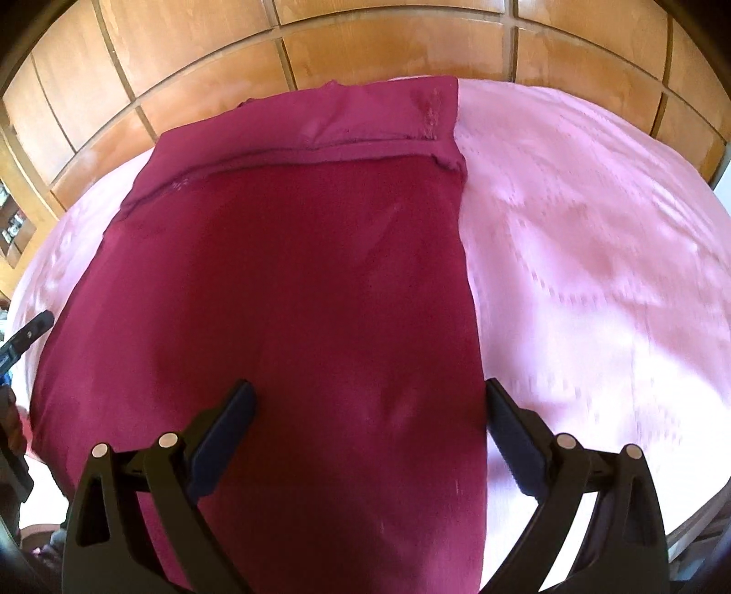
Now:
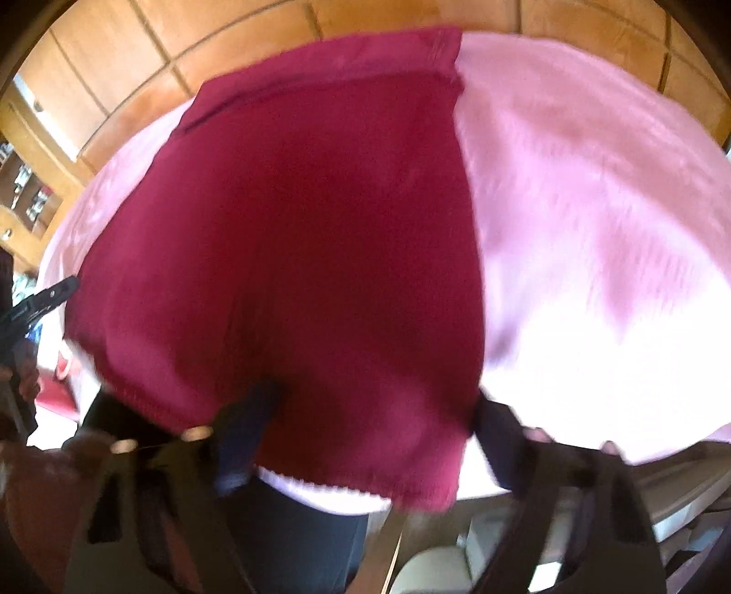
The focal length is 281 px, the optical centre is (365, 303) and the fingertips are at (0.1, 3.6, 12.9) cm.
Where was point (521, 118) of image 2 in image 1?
[530, 219]
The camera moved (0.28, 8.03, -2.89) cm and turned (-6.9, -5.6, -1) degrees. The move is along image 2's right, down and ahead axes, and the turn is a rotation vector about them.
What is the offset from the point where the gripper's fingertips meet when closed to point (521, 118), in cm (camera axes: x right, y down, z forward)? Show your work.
In image 1: (530, 219)
Lens distortion: too large to triangulate
Estimated depth ≈ 15.0 cm
Right of the camera ≈ 11.5 cm
Down from the camera ≈ -13.7 cm
From the fingertips = (right, down, depth) - fingertips = (11.5, -13.7, 15.0) - (0.1, 3.6, 12.9) = (11.4, -17.3, 2.1) cm
Would closing now pinch that exact spot? no
